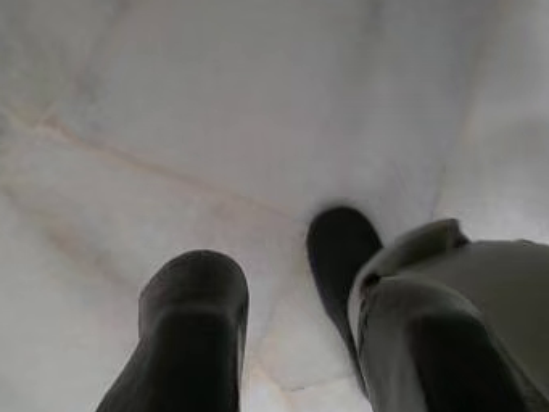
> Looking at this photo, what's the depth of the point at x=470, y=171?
0.622 metres
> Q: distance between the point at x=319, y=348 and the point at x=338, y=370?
0.029 metres
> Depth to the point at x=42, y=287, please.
0.636 metres
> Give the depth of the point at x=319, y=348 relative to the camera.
0.633 metres
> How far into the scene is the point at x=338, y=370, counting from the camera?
0.633 metres
